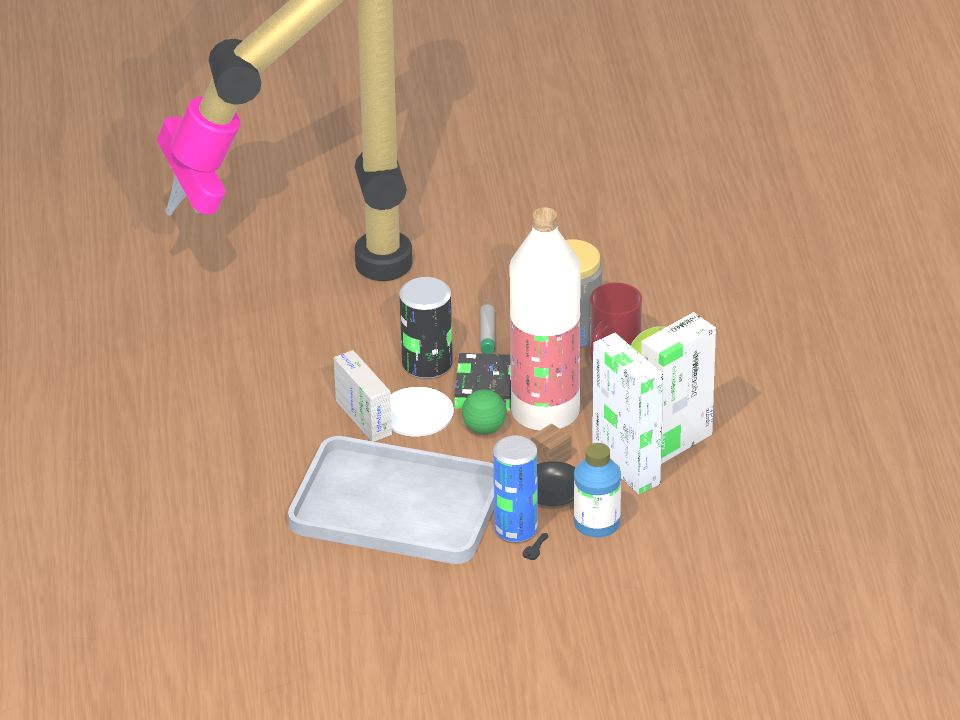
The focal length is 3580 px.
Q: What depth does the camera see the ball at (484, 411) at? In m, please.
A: 4.52
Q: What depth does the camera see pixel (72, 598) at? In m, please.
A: 4.33
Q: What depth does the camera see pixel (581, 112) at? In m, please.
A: 5.10
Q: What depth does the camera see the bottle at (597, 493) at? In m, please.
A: 4.35
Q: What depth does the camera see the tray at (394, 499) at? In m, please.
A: 4.46
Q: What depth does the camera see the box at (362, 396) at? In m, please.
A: 4.52
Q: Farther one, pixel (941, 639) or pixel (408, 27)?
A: pixel (408, 27)
